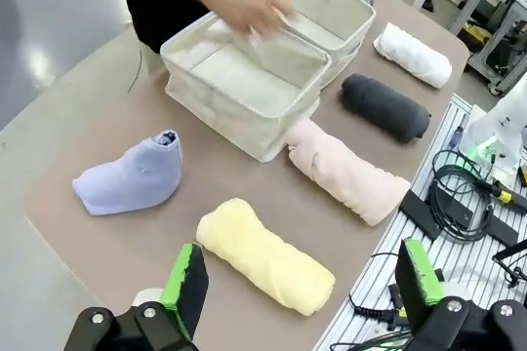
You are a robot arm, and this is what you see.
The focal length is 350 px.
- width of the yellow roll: 85 mm.
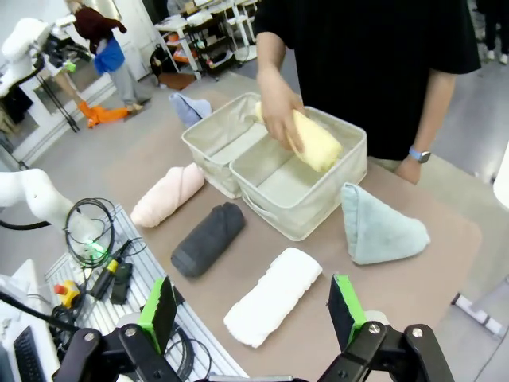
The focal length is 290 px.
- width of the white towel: 87 mm.
